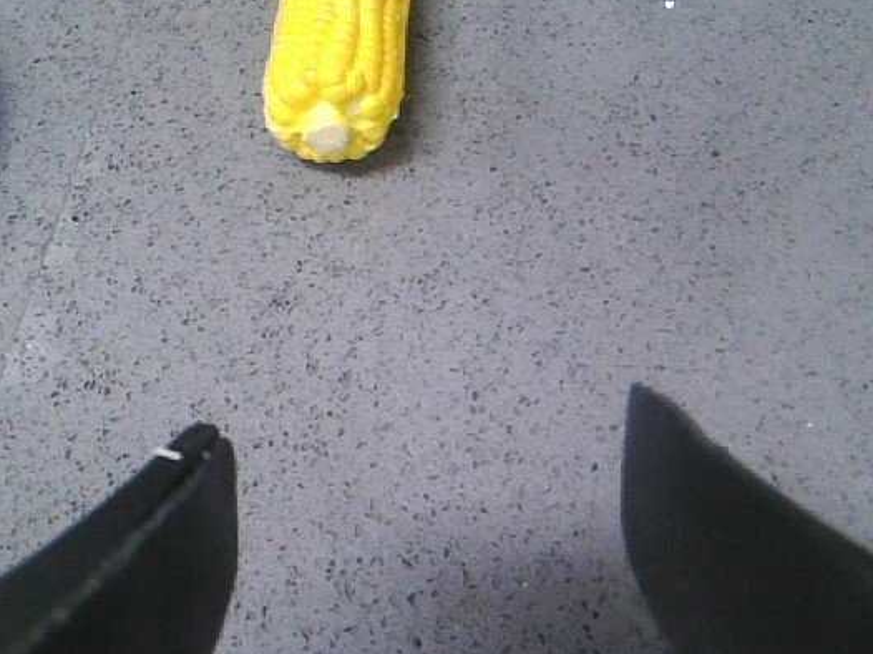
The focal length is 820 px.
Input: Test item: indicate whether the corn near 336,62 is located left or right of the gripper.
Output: left
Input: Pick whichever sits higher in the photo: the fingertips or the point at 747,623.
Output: the fingertips
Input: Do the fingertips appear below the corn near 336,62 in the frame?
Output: yes
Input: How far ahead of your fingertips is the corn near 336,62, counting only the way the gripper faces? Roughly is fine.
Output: about 17 centimetres
